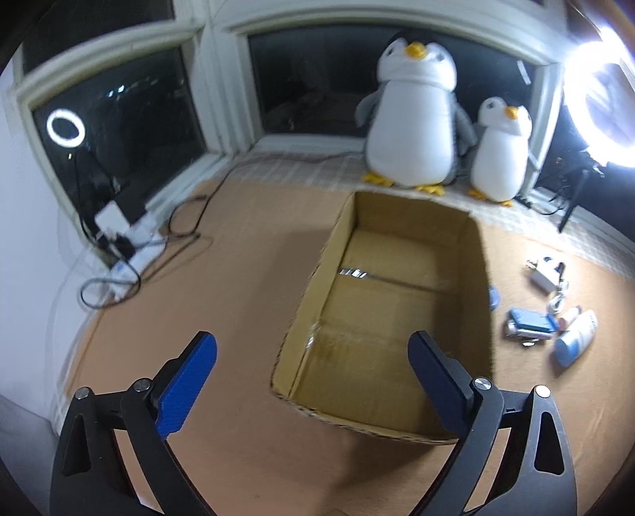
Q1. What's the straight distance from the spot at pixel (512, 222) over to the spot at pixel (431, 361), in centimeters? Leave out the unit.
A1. 42.9

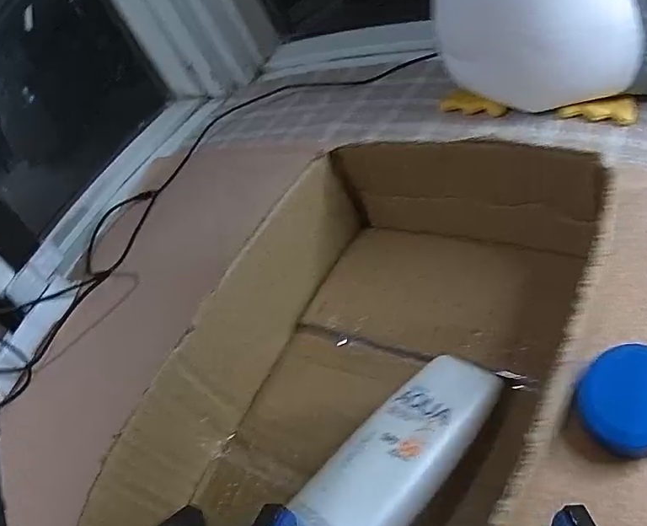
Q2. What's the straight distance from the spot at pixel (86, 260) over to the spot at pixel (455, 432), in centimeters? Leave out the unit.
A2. 45.8

